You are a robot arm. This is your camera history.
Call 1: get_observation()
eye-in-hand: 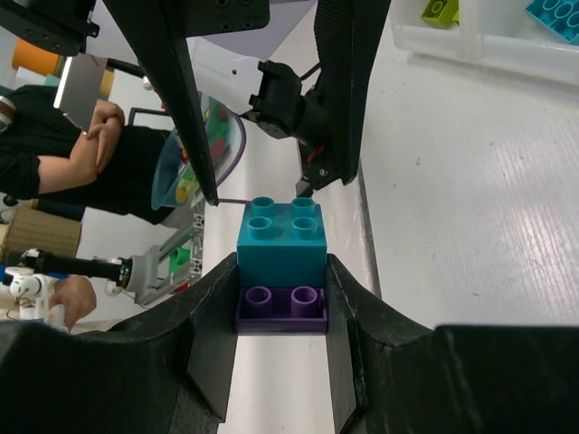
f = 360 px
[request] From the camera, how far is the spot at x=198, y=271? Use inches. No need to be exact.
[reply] 33
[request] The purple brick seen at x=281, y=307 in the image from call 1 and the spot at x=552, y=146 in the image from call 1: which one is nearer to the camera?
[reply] purple brick seen at x=281, y=307 in the image from call 1
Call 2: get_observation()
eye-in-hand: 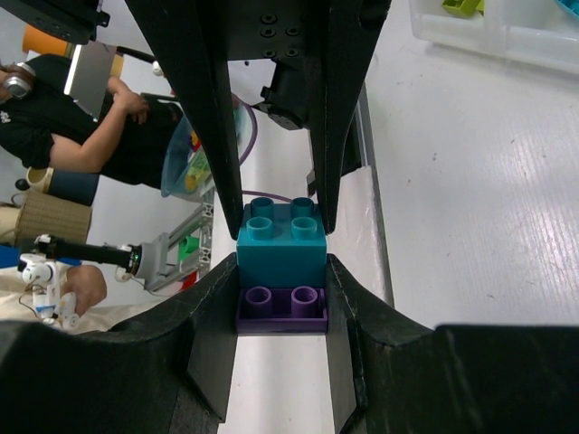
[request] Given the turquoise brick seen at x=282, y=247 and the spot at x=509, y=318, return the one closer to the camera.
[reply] turquoise brick seen at x=282, y=247
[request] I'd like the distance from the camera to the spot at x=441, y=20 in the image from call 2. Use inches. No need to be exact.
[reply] 15
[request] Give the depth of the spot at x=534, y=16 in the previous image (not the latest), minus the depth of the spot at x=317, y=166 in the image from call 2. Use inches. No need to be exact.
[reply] 7
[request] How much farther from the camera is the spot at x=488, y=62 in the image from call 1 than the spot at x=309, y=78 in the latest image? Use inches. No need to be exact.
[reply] 8
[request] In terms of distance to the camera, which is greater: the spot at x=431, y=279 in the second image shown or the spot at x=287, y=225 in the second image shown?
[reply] spot at x=431, y=279 in the second image shown
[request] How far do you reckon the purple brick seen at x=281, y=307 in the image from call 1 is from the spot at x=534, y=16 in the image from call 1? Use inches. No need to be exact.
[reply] 14
